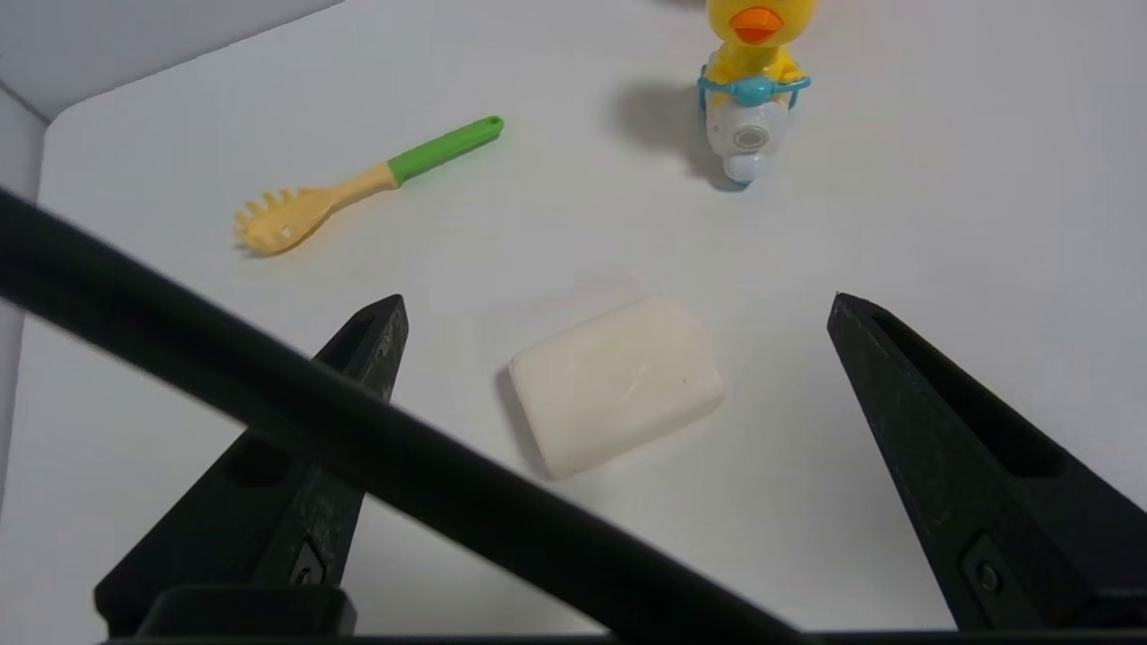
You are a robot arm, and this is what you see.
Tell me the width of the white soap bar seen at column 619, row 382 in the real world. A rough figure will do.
about 2in
